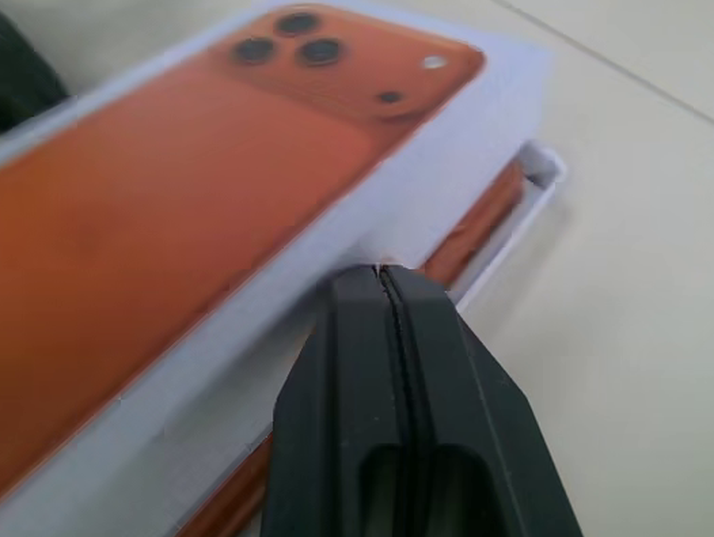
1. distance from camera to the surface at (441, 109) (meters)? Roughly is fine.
0.11 meters
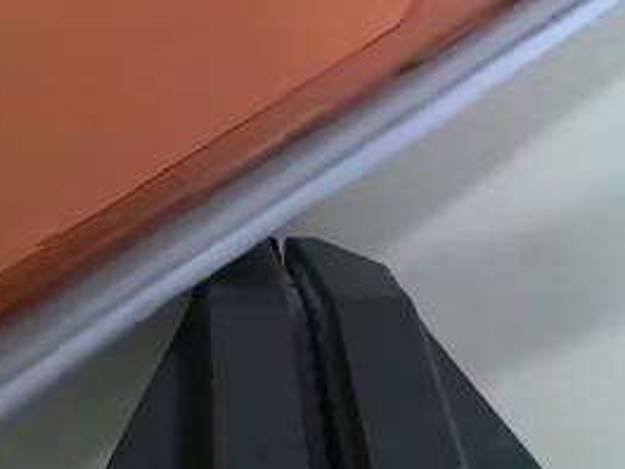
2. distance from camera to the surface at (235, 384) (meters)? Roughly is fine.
0.07 meters
